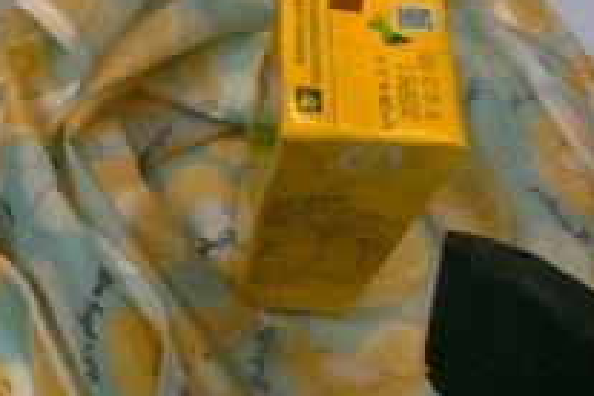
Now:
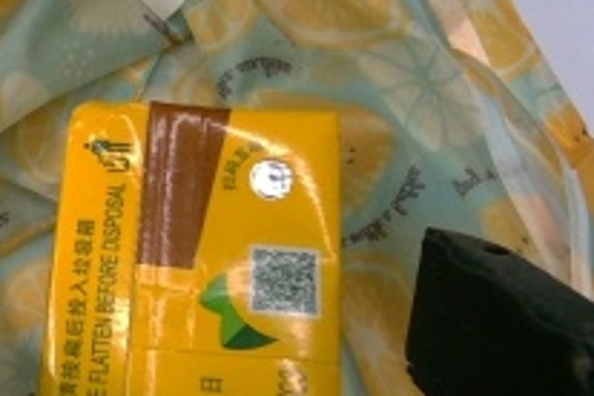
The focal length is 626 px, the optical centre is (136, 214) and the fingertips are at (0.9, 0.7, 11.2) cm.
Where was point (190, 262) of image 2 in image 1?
[360, 9]
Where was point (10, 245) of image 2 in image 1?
[171, 151]
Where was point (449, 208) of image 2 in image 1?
[504, 115]
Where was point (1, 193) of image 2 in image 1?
[166, 114]
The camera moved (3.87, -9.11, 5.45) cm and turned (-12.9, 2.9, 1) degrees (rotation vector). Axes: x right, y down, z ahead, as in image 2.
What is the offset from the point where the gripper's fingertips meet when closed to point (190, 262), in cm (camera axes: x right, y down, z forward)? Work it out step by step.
In image 1: (360, 9)
Lens distortion: small
With the camera's turn undone = (360, 9) rotated by (12.9, -2.9, -1) degrees = (342, -161)
Disparity in y = -161 - 262 = -423 px
Pixels from centre = -161 - 214 = -375 px
Depth = (focal length * move down - pixels from centre * move ahead) / disparity = (626 * (-9.11) - (-375) * 5.45) / (-423) = (-5702.86 - (-2043.75)) / (-423) = -3659.11 / (-423) = 8.7 cm
Right of the camera = (x - centre x) * depth / focal length = (190 - 136) * 8.7 / 626 = 0.8 cm
Down from the camera = (y - centre y) * depth / focal length = (262 - 214) * 8.7 / 626 = 0.7 cm
Offset = (right, down, depth) - fingertips = (0.8, 0.7, 8.7) - (0.9, 0.7, 11.2) = (-0.1, 0.0, -2.5) cm
Is that point where the fingertips would close? yes
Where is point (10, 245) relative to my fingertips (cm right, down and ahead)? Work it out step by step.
In image 1: (171, 151)
Lens distortion: small
With the camera's turn undone = (171, 151) rotated by (12.9, -2.9, -1) degrees = (138, 3)
Disparity in y = 3 - 245 = -242 px
Pixels from centre = 3 - 214 = -211 px
Depth = (focal length * move down - pixels from centre * move ahead) / disparity = (626 * (-9.11) - (-211) * 5.45) / (-242) = (-5702.86 - (-1149.95)) / (-242) = -4552.91 / (-242) = 18.8 cm
Right of the camera = (x - centre x) * depth / focal length = (10 - 136) * 18.8 / 626 = -3.8 cm
Down from the camera = (y - centre y) * depth / focal length = (245 - 214) * 18.8 / 626 = 0.9 cm
Offset = (right, down, depth) - fingertips = (-3.8, 0.9, 18.8) - (0.9, 0.7, 11.2) = (-4.7, 0.2, 7.6) cm
Is that point where the fingertips would close? no
